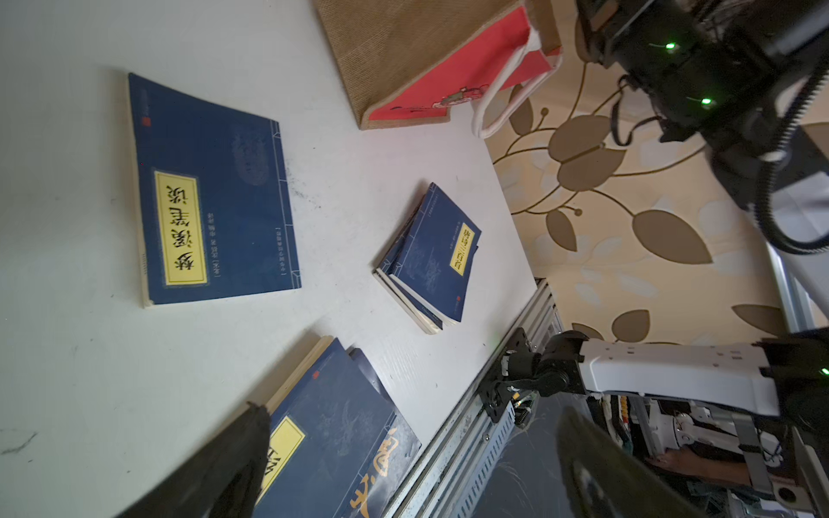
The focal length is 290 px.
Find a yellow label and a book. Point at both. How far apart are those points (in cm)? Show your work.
Yellow label: pixel (177, 189), depth ≈ 25.2 cm
Book: pixel (217, 243), depth ≈ 26.8 cm
Gap in the image plane ≈ 5.0 cm
Depth gap = 26.8 − 25.2 = 1.6 cm
Total distance = √(gap in the image plane² + depth gap²) = √(5.0² + 1.6²) = 5.2 cm
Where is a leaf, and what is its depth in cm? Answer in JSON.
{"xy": [669, 238], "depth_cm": 59.1}
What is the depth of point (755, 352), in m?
0.354
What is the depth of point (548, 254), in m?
0.755
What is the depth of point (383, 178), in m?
0.445
